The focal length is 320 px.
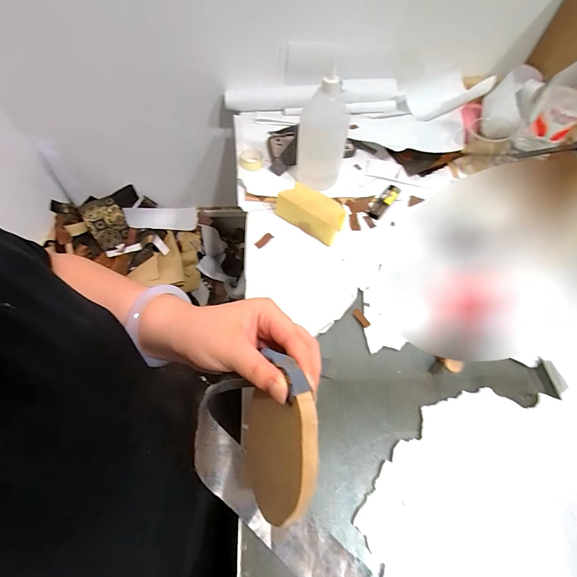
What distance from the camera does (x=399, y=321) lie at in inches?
17.60

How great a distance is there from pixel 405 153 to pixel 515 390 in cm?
43.0

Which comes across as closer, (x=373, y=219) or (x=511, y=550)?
(x=511, y=550)

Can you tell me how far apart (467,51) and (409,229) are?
0.430 meters

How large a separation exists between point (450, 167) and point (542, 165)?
140 mm

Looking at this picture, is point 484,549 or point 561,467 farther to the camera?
point 561,467

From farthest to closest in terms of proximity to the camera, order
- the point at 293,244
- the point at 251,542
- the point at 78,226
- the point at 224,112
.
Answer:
the point at 78,226 → the point at 224,112 → the point at 293,244 → the point at 251,542

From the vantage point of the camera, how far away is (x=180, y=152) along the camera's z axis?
0.885m

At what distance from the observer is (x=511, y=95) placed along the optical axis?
61.0cm

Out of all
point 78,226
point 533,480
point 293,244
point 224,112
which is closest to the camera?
point 533,480

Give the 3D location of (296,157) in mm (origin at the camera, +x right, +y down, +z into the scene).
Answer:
(14, -239, 581)

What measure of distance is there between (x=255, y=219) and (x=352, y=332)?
248mm

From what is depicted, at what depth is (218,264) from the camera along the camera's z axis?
999mm

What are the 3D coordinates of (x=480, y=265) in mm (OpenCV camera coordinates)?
(290, -35, 483)

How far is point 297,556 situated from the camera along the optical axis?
317 mm

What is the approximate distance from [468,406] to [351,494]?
0.178 m

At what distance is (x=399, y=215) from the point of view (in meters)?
0.547

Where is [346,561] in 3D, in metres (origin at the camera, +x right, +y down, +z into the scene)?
(0.058, 0.270, 0.315)

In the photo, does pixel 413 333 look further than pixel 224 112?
No

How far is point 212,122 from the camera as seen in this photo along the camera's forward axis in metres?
0.752

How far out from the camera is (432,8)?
1.671 feet

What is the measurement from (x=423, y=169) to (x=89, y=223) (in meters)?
0.822

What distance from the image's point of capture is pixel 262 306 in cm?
27.6
